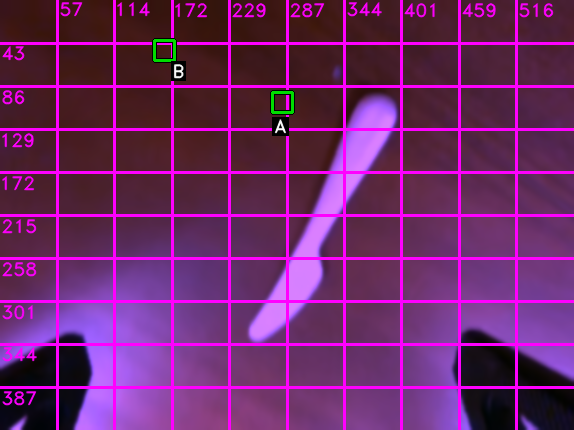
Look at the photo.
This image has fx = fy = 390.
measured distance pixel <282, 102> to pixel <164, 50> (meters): 0.076
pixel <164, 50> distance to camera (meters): 0.224
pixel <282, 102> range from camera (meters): 0.219
